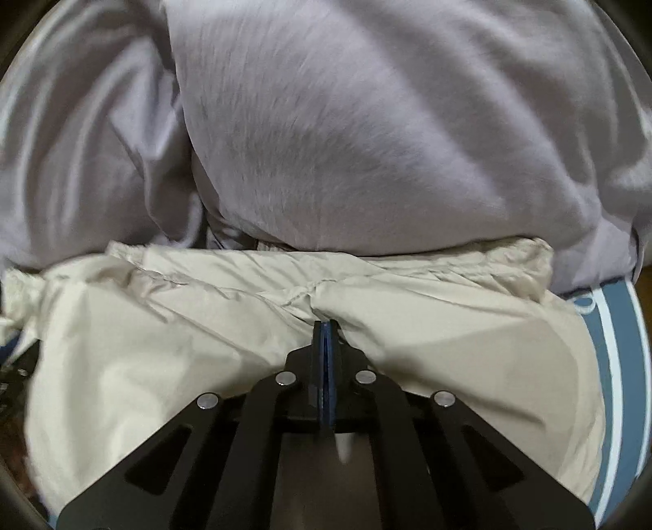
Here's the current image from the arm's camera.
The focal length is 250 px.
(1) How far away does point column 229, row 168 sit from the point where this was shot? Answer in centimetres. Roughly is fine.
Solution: 16cm.
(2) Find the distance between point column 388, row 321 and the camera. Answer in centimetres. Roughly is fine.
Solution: 12cm.
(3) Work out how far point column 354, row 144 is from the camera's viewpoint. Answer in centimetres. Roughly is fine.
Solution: 12cm.
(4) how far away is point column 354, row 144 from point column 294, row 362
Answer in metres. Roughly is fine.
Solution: 0.11m.
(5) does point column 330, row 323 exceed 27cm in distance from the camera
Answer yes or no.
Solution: No.
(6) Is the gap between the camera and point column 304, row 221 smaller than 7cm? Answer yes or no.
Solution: No.
